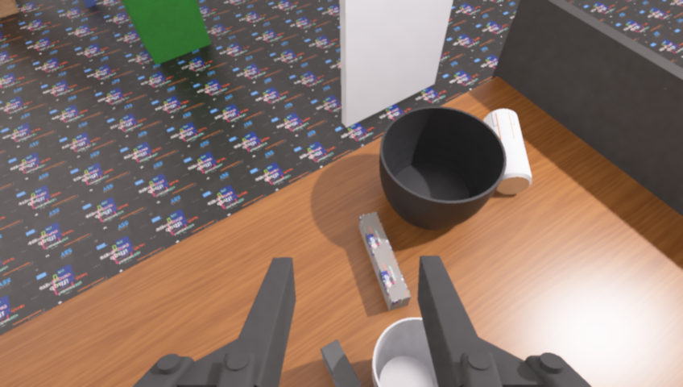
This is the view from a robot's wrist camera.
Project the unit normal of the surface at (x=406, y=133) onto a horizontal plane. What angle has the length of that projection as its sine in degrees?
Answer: 84°
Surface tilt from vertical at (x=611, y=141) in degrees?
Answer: 0°
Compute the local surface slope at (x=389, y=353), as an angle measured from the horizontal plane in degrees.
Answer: 79°
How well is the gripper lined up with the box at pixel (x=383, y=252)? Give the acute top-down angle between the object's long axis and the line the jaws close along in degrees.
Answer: 73°
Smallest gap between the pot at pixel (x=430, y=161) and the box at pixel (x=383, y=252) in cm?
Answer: 2 cm
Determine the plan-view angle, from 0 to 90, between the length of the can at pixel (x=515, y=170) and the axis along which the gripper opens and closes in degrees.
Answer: 86°
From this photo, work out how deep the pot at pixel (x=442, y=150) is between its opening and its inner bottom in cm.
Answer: 10 cm
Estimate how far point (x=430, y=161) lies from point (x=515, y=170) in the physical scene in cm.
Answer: 13 cm
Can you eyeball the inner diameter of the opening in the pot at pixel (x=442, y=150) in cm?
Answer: 16 cm
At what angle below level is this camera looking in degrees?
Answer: 56°
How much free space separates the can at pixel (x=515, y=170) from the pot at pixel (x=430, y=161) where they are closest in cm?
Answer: 2 cm
